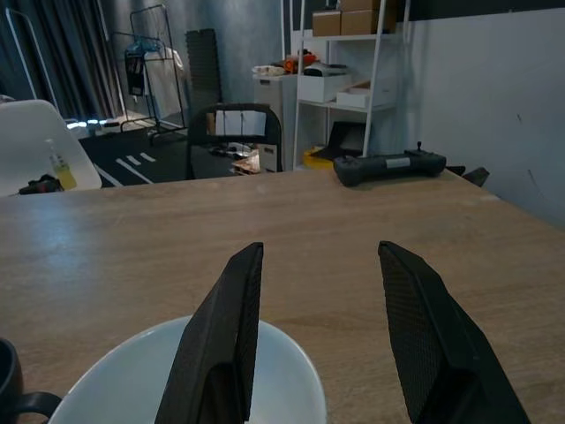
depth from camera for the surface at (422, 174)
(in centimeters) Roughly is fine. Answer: 68 cm
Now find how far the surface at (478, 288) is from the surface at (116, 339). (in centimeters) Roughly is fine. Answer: 35 cm
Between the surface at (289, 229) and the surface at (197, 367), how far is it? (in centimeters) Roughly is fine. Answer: 44 cm
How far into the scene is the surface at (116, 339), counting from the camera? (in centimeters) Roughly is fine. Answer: 32 cm
